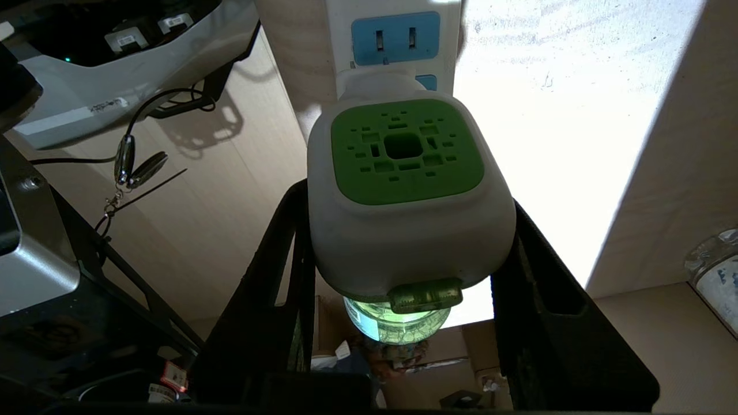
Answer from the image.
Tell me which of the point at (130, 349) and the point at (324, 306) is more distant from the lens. The point at (324, 306).
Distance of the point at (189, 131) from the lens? 1.065 m.
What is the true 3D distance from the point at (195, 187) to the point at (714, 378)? 1.249 m.
